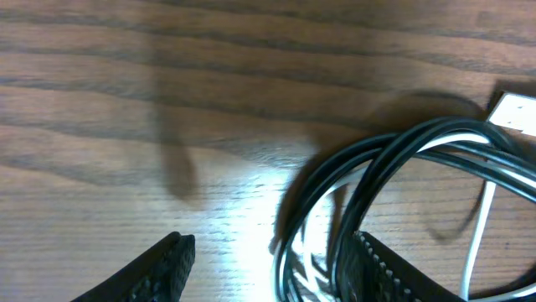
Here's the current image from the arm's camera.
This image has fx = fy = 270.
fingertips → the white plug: 10.5 centimetres.
